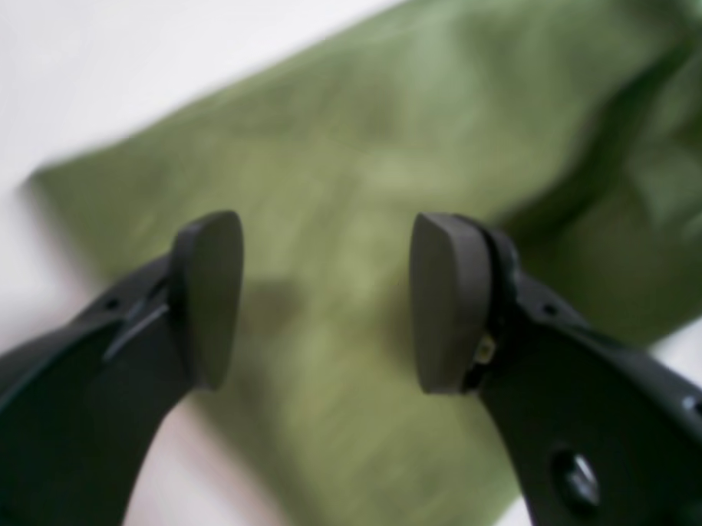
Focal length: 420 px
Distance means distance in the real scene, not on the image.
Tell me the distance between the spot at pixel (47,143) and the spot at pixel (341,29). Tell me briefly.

About 133 millimetres apart.

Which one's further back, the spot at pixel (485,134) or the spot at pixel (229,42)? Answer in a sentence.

It's the spot at pixel (485,134).

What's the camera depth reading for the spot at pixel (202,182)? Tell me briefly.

Close to 172 millimetres.

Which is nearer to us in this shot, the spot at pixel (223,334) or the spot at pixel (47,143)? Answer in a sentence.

The spot at pixel (223,334) is closest.

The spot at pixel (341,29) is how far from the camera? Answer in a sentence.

The camera is 192 millimetres from the spot at pixel (341,29).

